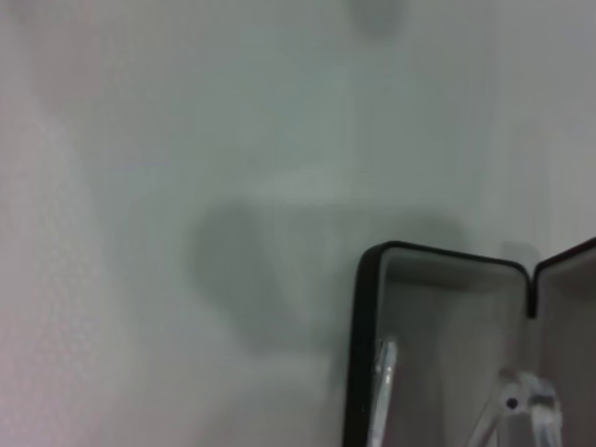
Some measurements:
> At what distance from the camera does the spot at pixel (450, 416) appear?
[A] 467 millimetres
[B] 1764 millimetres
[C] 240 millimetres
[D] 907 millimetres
C
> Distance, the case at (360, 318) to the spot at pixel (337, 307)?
10 millimetres
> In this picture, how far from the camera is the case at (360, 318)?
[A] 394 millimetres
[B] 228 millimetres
B
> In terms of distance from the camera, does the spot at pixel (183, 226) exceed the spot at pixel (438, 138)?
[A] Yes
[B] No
B
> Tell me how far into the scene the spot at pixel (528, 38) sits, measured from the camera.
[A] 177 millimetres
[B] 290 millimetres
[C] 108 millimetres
B
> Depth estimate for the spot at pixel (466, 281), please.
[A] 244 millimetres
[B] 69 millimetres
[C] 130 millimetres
A
